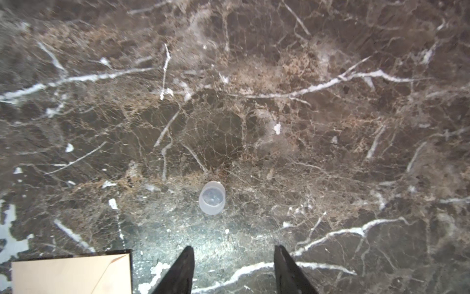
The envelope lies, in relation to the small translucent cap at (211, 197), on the left side of it in the image.
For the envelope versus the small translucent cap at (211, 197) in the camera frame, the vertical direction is down.
